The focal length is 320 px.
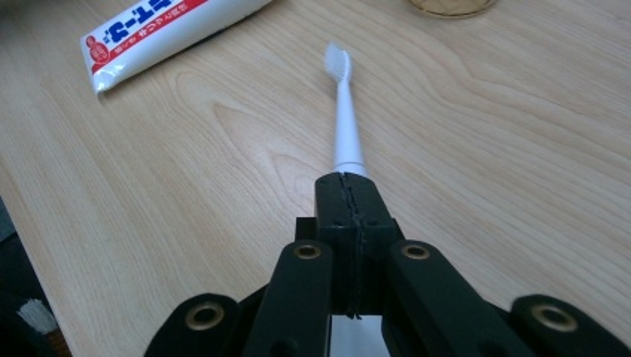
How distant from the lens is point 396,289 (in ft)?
0.215

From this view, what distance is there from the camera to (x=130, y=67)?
0.211m

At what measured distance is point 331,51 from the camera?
8.22 inches

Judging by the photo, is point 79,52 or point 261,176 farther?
point 79,52

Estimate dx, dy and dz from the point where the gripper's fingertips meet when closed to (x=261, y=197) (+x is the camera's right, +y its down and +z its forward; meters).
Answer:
(-0.037, 0.003, 0.059)

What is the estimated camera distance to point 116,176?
18.7 centimetres

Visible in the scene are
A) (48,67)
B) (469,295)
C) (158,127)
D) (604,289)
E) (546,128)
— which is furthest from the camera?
(48,67)

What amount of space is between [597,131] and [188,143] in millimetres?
224

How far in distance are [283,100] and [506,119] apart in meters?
0.128

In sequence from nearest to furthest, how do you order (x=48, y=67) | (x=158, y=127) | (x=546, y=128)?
(x=546, y=128) → (x=158, y=127) → (x=48, y=67)

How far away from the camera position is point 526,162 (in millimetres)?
164

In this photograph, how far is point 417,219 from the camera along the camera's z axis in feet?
0.514

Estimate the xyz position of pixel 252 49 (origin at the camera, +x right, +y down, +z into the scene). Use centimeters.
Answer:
(-4.3, -8.9, 22.3)

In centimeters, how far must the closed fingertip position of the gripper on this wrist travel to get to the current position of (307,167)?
6.6

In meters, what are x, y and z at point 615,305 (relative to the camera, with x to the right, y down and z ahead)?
(0.123, 0.052, 0.132)

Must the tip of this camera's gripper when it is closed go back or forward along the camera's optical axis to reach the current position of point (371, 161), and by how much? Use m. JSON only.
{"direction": "forward", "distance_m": 0.061}

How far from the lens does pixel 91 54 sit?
21.8 cm

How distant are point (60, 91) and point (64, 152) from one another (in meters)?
0.057

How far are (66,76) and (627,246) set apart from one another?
34.4cm

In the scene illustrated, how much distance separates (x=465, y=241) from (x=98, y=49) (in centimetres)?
25.3

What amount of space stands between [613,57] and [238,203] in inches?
9.09

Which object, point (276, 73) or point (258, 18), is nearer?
point (276, 73)

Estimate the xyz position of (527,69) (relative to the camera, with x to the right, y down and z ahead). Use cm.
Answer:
(12.6, -6.5, 19.1)

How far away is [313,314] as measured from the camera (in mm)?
53

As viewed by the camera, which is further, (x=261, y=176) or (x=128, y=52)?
(x=128, y=52)

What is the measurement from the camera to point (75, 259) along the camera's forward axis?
16.6 centimetres

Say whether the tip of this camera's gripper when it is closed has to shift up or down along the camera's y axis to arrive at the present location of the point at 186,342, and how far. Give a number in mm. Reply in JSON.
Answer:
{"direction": "down", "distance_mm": 19}
